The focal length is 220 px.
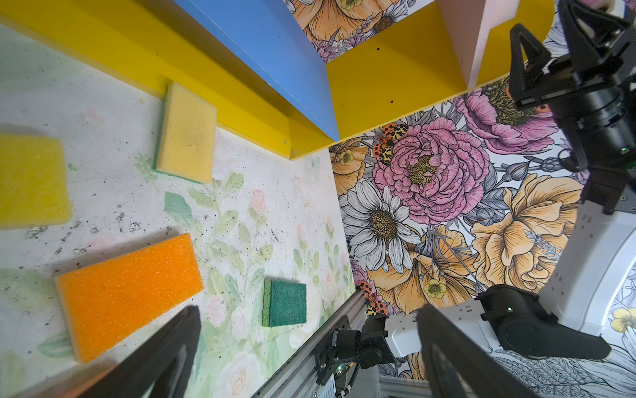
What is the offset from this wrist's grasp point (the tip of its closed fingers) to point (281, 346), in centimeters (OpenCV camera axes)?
(-5.1, 20.9, 30.8)

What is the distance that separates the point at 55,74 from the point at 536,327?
67.9cm

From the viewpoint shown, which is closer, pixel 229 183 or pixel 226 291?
pixel 226 291

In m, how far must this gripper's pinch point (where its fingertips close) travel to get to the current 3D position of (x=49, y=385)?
0.23

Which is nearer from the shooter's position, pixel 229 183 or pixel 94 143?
pixel 94 143

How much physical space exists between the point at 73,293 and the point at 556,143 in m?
1.02

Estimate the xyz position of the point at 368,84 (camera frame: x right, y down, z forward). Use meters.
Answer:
(0.131, -0.227, 0.504)

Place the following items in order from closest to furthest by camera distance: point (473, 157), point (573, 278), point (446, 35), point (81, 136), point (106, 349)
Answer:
point (106, 349) → point (81, 136) → point (573, 278) → point (446, 35) → point (473, 157)

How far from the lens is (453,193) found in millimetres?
741

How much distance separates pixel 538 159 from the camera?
64.9 cm

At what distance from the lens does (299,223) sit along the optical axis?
557 mm

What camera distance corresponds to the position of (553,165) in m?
0.63

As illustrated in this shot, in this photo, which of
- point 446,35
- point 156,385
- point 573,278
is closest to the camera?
point 156,385

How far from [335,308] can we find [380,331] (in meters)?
0.17

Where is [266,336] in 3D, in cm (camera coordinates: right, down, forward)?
(-7.4, 22.9, 37.9)

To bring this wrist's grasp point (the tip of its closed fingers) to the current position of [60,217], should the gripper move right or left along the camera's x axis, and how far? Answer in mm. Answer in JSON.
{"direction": "left", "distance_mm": 209}

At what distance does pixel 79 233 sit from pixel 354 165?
81.8 centimetres

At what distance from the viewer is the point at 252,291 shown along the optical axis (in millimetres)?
374

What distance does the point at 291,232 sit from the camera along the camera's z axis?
514 mm

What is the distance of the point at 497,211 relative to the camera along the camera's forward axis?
684 mm

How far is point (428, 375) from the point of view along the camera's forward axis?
0.09 metres

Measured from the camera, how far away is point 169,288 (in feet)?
0.81

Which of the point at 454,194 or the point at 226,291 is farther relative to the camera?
the point at 454,194

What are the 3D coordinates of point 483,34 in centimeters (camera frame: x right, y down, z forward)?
(22.9, -19.3, 29.4)

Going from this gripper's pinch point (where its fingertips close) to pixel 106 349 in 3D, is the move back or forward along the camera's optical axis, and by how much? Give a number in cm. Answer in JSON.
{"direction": "forward", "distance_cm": 9.8}

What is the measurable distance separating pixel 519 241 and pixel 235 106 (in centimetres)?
84.2

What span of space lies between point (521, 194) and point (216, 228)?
0.83 meters
